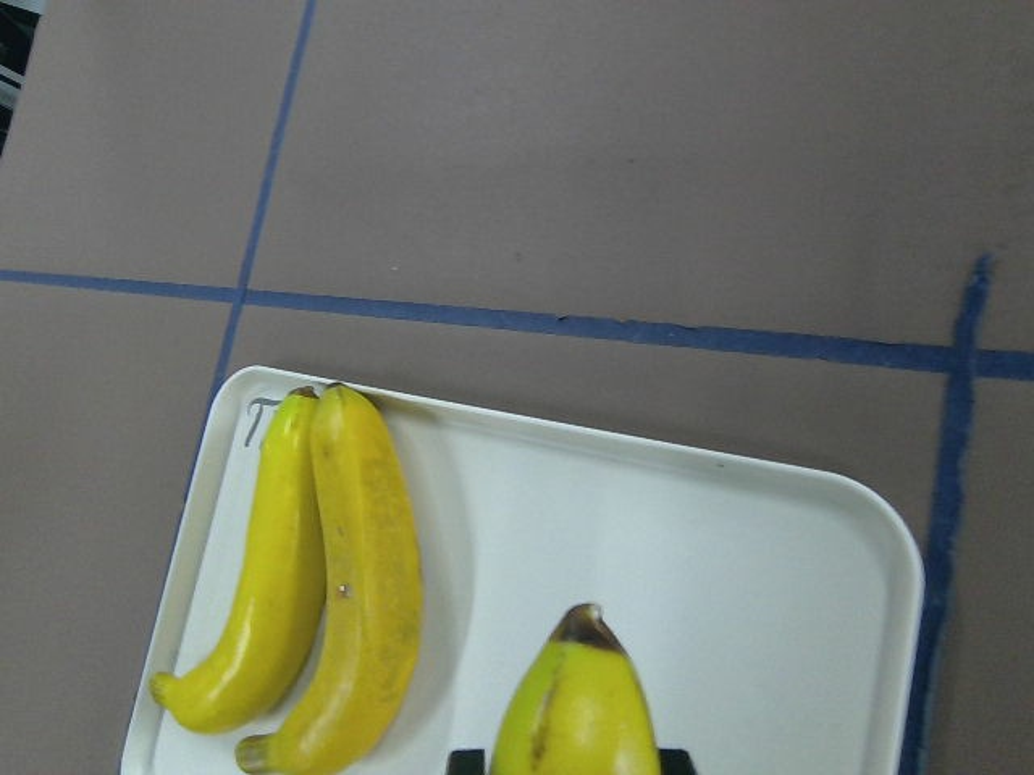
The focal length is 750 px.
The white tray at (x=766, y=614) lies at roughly 0.278 m from the camera.
